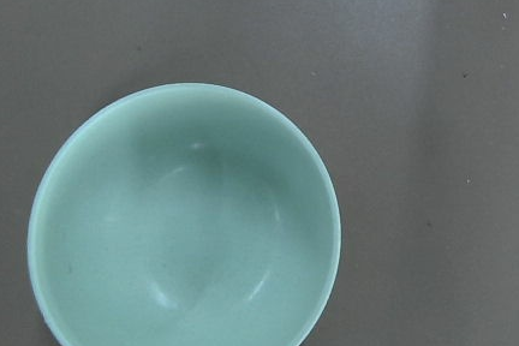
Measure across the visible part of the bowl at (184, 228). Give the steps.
Physical size ~ 13.4 cm
Edges: (28, 242), (339, 242)
Size in pixels = 339 - 28 = 311 px
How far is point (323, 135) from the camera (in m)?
0.306
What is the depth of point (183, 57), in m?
0.311
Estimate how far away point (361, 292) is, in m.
0.293
